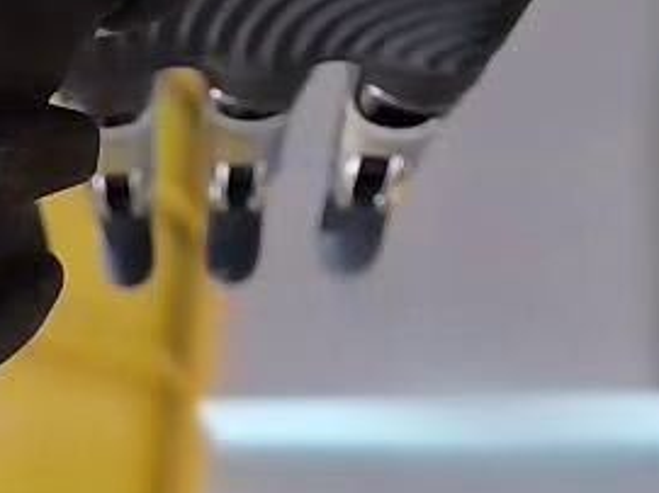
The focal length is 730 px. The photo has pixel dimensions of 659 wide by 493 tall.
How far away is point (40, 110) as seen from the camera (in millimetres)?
64

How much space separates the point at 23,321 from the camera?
69 millimetres

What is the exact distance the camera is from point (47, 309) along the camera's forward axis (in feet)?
0.244

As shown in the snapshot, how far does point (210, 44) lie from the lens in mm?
107

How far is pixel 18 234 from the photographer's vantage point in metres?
0.068

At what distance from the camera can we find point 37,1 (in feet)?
0.195

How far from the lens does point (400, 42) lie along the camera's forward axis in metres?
0.110

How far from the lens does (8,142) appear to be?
0.193ft
